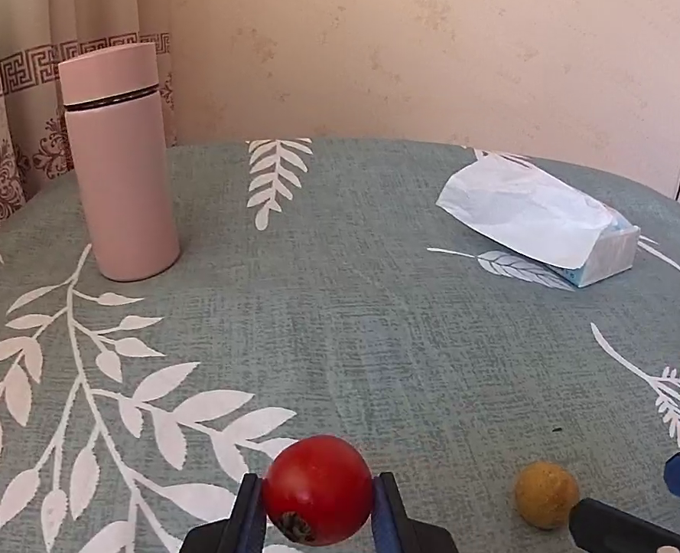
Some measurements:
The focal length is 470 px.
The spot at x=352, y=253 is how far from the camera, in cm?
34.2 centimeters
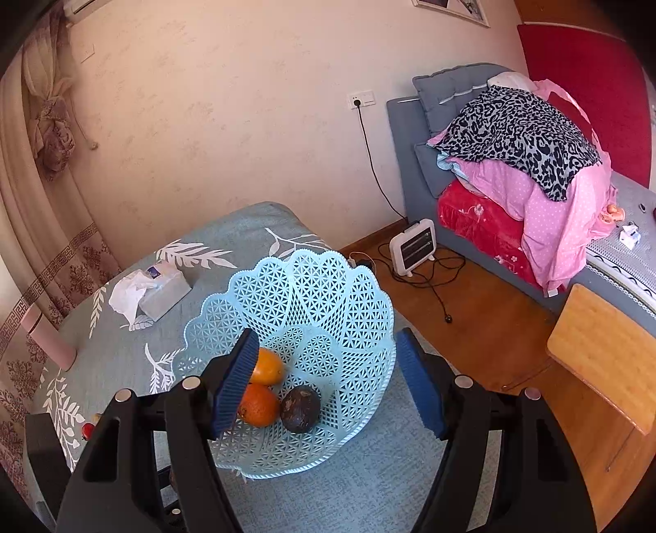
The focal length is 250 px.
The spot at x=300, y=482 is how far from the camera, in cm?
14.3 centimeters
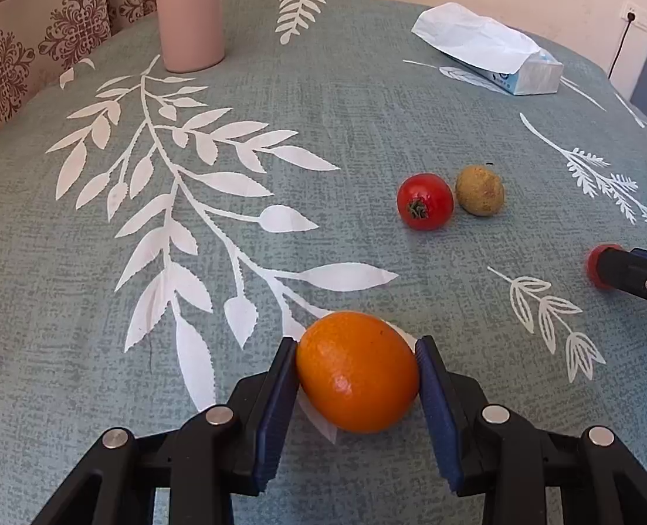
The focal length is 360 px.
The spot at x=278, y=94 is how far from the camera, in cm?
25.8 centimeters
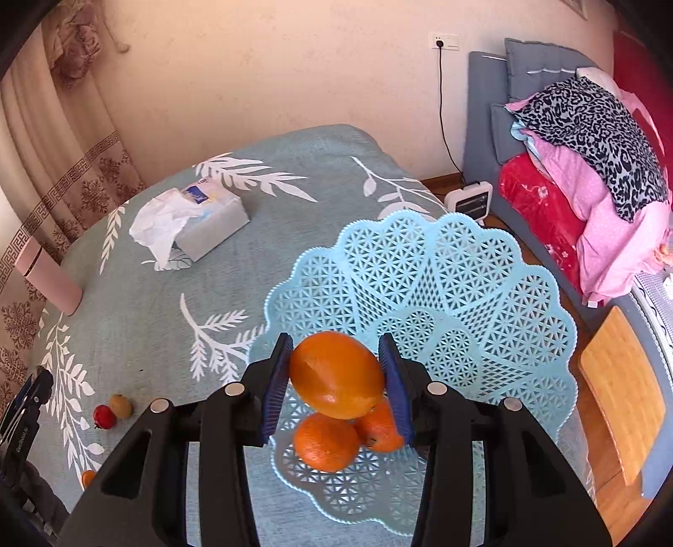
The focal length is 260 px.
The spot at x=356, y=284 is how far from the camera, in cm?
21.1 centimeters
